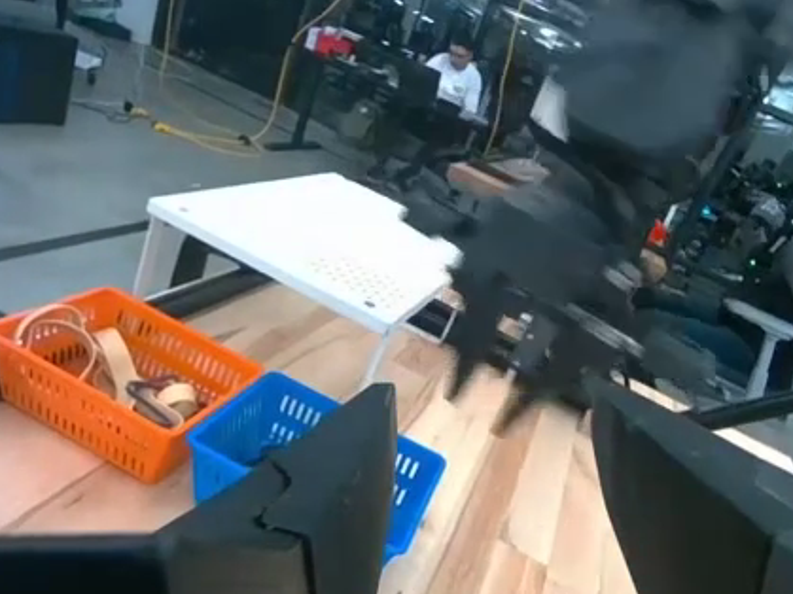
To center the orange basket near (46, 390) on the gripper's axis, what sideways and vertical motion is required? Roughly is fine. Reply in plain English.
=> To line the gripper up with the orange basket near (46, 390) in its own frame, it should move 27 centimetres left and 14 centimetres down.
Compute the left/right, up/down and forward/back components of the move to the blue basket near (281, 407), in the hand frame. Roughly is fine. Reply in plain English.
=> For the jaws to reach the blue basket near (281, 407), they need to travel 14 centimetres left, 19 centimetres down and 33 centimetres forward.
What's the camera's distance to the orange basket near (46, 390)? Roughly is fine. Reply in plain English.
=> Relative to the camera, the orange basket near (46, 390) sits at a depth of 40 centimetres.
